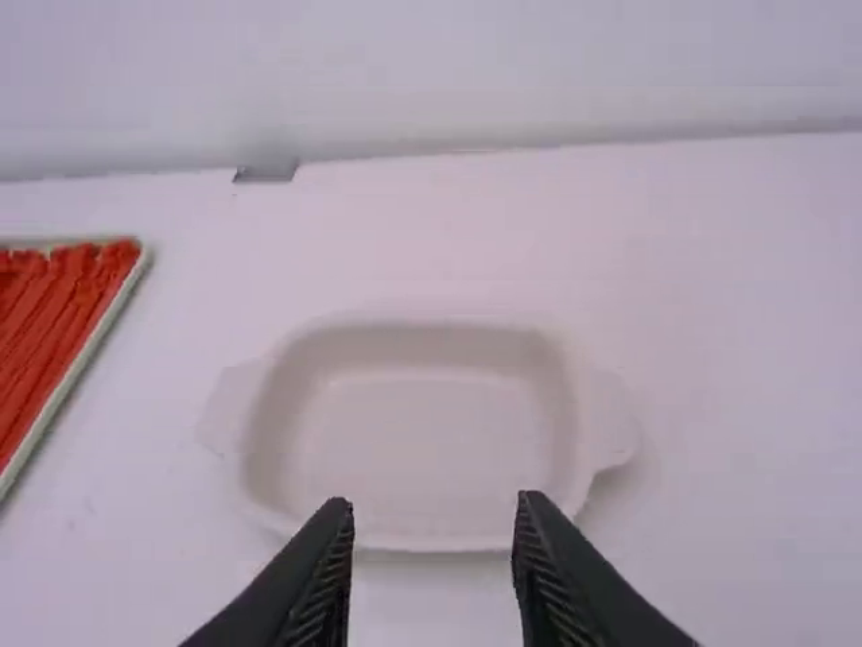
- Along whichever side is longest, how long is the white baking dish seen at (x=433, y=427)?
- 0.237 m
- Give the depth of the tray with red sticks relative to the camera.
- 0.426 m
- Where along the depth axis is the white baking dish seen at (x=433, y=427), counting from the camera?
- 0.325 m
